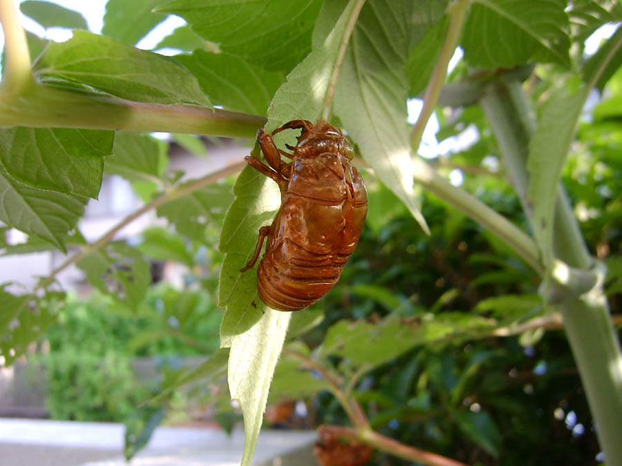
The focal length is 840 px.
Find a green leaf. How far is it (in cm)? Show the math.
Position in the image: (551, 162)
Edge pixels: (547, 267), (563, 93)
Span in the image = sqrt((563 - 547)**2 + (267 - 93)**2) = 175 px
Physical span ~ 3.5 cm
Distance = focal length * physical span / span in the image = 840 * 3.5 / 175 = 16.8 cm
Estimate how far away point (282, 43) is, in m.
0.148
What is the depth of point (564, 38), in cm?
16.7
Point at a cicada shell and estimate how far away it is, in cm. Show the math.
Position in the image: (308, 215)
Edge pixels: (294, 310), (322, 119)
Span in the image = sqrt((322 - 294)**2 + (310 - 119)**2) = 193 px
Physical span ~ 3.1 cm
Distance = focal length * physical span / span in the image = 840 * 3.1 / 193 = 13.5 cm
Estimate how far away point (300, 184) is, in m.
0.133
